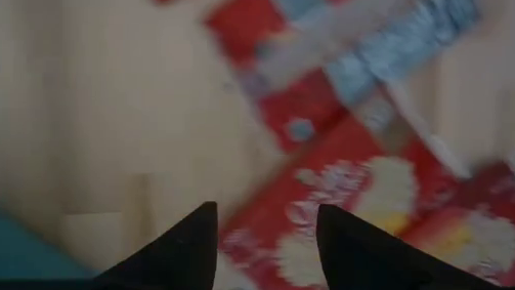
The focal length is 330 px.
Question: remaining end effector advance to the red popcorn bag @ (370, 170)?
1: 0.245 metres
2: 0.168 metres
3: 0.115 metres
4: 0.358 metres
Answer: 3

Question: Side offset from my fingertips to the red popcorn bag @ (370, 170)?
1: left by 0.077 metres
2: right by 0.077 metres
Answer: 2

